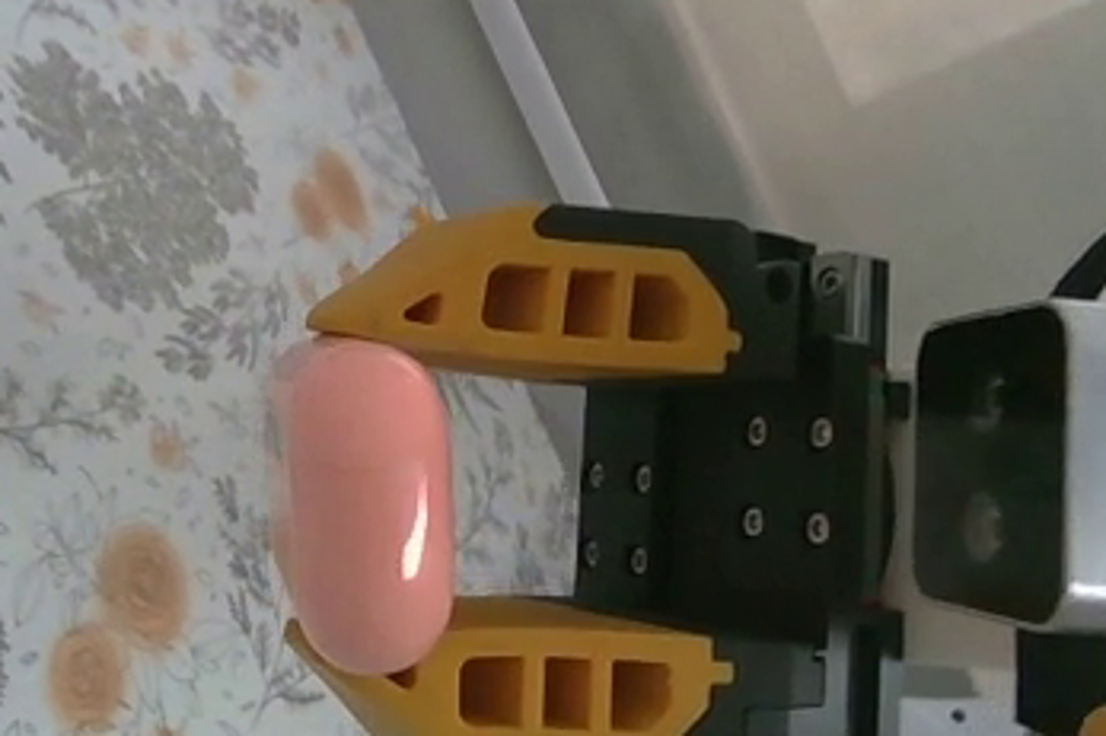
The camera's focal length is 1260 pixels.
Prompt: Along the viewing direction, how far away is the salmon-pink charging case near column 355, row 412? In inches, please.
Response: 6.3 in

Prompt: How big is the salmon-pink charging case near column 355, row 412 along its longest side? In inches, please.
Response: 1.7 in

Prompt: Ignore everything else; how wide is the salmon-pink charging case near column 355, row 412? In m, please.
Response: 0.023 m

